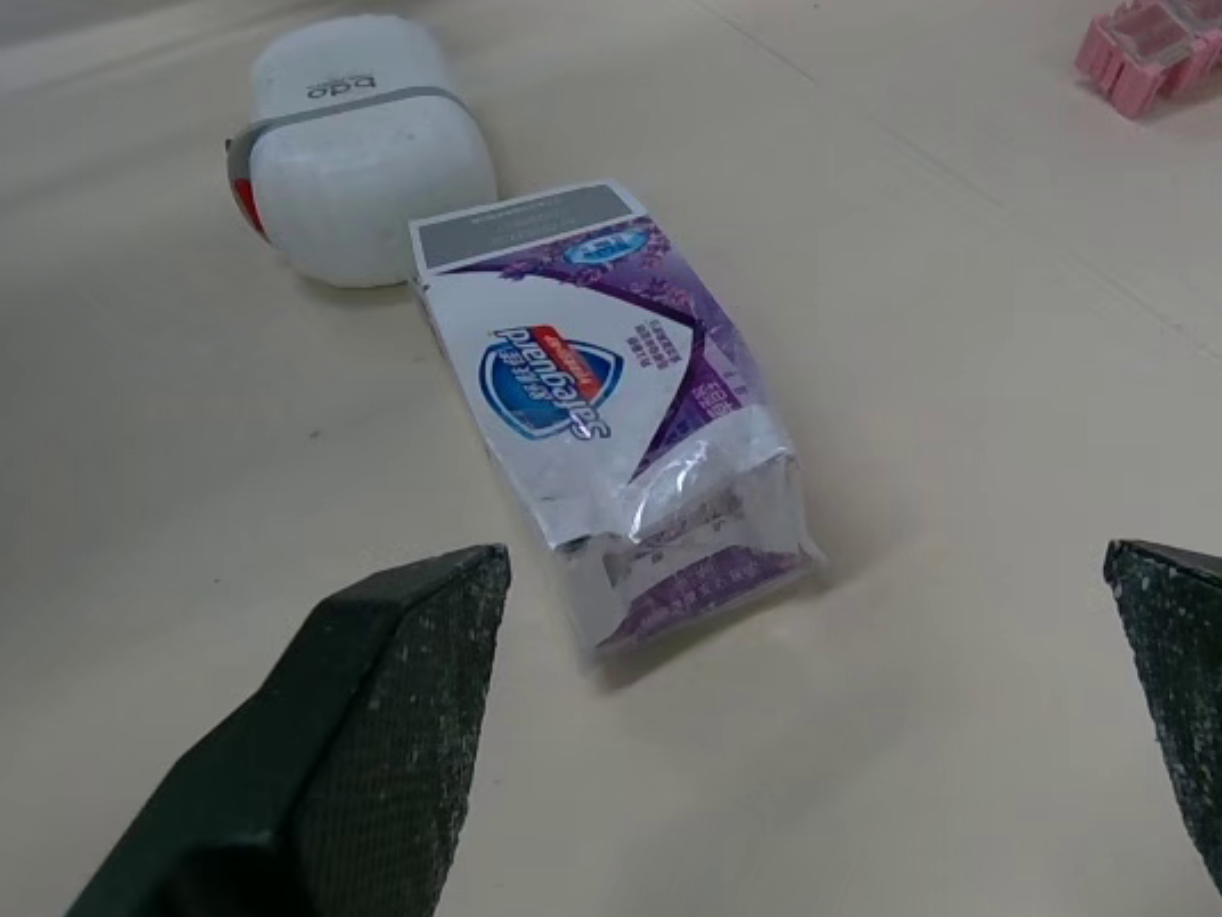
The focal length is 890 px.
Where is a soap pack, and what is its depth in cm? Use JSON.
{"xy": [621, 411], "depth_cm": 18.0}
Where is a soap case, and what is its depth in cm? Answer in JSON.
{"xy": [359, 149], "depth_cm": 23.6}
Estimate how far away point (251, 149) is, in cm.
24.0
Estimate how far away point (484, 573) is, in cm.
9.6
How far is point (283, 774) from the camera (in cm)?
5.8
